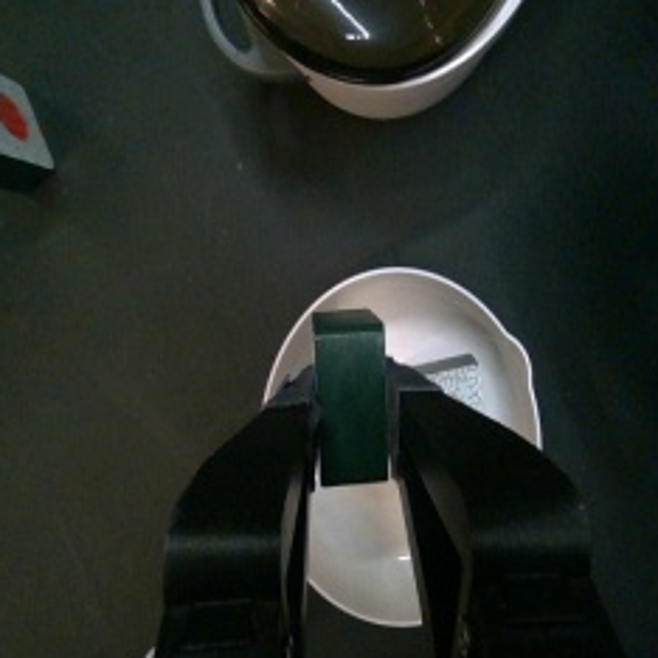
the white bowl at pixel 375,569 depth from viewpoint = 0.21 m.
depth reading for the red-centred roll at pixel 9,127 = 0.21 m.
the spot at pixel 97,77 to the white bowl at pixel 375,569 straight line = 0.23 m.
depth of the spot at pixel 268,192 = 0.22 m.
